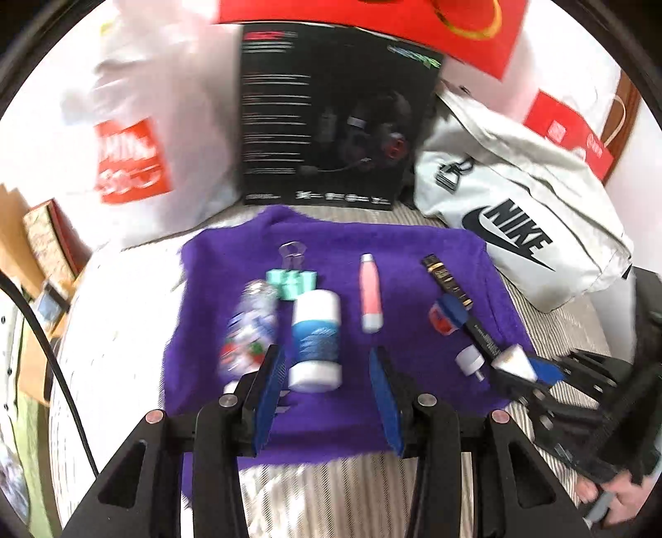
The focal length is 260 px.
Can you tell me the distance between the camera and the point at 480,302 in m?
0.265

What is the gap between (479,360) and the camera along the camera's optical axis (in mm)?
201

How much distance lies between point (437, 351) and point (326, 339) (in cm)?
11.8

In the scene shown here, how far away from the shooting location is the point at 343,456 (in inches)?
6.47

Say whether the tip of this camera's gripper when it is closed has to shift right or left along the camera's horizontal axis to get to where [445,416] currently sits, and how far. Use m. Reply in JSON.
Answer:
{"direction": "right", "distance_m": 0.037}

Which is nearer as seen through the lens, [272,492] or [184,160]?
[272,492]

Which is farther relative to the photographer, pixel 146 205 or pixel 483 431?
pixel 146 205

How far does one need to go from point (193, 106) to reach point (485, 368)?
1.241 feet

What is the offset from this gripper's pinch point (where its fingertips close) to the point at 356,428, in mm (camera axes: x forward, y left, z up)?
(48, -24, -78)

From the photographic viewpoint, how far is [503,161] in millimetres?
240

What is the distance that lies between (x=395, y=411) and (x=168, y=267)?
0.897 feet

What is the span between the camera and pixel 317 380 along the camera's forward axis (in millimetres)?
168

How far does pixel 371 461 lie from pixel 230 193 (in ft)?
1.077

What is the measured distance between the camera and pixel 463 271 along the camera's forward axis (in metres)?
0.285

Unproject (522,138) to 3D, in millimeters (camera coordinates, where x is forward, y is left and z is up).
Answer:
(191, -228, 174)

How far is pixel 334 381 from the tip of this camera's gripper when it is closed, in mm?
54

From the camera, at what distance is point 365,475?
16.1 cm

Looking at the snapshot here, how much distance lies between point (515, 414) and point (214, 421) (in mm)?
288

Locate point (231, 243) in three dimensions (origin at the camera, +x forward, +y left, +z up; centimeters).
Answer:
(23.6, 9.5, 4.3)

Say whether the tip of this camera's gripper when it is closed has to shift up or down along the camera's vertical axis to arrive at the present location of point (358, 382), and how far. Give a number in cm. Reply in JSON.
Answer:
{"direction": "down", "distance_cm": 4.5}

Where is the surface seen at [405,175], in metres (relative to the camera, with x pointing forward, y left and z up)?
(0.298, -0.101, 0.146)

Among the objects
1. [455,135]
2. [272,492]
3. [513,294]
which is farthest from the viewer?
[513,294]

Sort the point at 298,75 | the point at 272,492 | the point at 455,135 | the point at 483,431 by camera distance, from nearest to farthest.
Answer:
the point at 483,431 < the point at 272,492 < the point at 298,75 < the point at 455,135

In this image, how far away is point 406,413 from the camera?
0.230 feet

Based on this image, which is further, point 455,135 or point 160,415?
point 455,135

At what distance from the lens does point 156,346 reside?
197 millimetres

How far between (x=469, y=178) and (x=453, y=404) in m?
0.266
